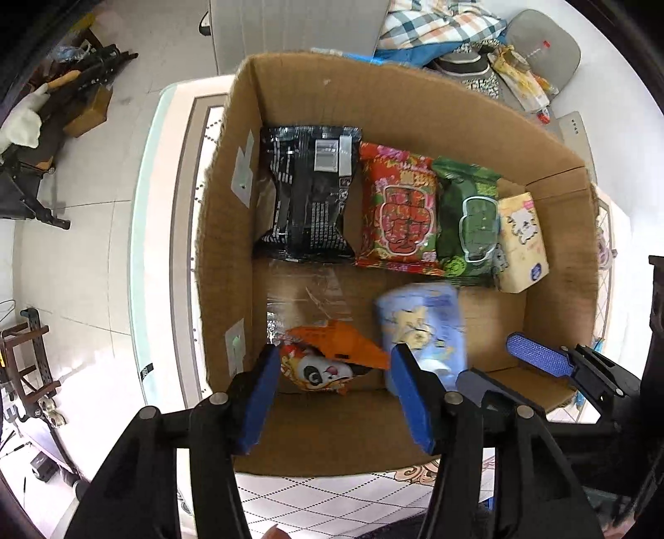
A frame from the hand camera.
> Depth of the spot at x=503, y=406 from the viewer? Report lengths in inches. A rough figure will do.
about 4 inches
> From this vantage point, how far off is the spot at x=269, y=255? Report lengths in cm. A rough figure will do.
about 20 centimeters
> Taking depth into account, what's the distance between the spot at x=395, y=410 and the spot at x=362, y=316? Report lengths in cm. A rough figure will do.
about 9 centimeters
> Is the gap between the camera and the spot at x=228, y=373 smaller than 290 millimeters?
yes
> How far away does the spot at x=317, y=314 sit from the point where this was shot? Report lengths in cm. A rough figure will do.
about 22 centimeters
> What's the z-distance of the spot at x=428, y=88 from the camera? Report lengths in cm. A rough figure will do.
about 13 centimeters
